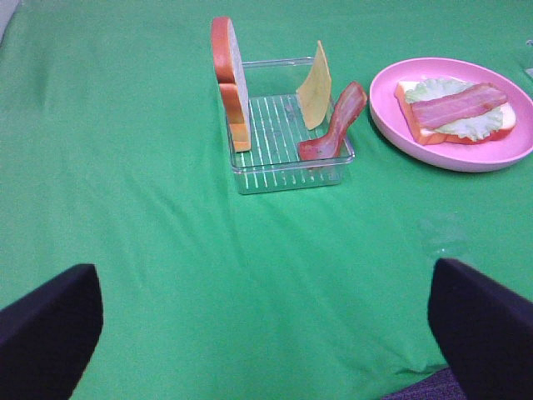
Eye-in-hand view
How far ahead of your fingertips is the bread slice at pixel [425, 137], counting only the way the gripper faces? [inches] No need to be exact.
approx. 15 inches

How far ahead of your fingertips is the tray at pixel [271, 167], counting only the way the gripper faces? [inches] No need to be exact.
approx. 12 inches

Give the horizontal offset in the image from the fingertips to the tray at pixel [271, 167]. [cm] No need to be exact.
right 1 centimetre

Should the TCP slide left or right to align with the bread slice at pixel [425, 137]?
right

